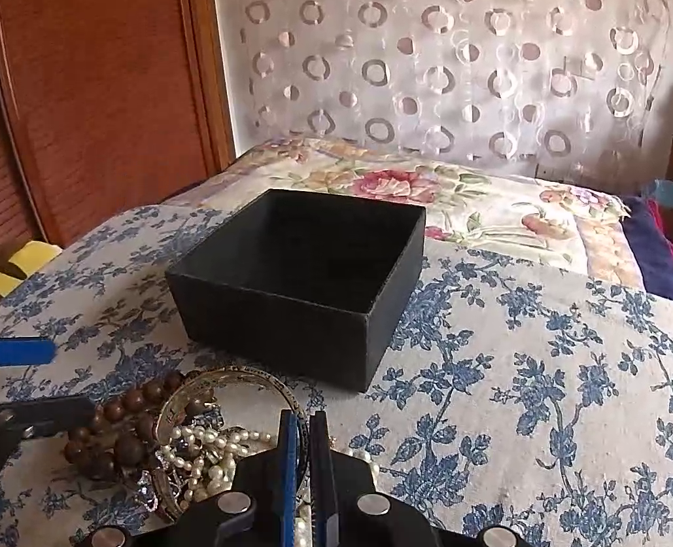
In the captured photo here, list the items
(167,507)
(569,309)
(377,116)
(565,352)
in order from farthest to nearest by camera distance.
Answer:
1. (377,116)
2. (569,309)
3. (565,352)
4. (167,507)

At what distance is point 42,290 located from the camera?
1.087 feet

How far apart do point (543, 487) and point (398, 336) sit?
0.130 m

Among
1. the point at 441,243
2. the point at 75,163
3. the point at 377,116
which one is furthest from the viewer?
the point at 377,116

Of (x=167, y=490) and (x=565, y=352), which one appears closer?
(x=167, y=490)

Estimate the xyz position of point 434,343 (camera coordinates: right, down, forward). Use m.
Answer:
(0.062, 0.043, 0.247)

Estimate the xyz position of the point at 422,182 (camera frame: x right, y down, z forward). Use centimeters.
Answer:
(27.0, -28.8, 123.1)

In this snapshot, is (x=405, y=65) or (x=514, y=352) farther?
(x=405, y=65)

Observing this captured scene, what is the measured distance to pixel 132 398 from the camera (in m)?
0.203

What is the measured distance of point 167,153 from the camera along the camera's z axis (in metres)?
1.191

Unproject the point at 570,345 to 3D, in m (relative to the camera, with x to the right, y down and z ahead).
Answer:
(0.160, 0.043, 0.237)

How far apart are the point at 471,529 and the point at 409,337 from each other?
13.0cm

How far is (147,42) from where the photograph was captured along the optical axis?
0.989 m

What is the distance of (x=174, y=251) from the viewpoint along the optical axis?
1.201 feet

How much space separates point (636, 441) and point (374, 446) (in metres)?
0.157

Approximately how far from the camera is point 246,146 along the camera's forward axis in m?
2.400

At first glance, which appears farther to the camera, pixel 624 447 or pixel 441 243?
pixel 441 243

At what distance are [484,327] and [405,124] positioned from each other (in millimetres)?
1979

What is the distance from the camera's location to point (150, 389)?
0.209 m

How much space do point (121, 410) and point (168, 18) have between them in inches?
51.47

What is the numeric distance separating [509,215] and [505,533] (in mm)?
1109

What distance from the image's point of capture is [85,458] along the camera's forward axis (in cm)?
15.8

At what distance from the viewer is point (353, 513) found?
0.236 feet
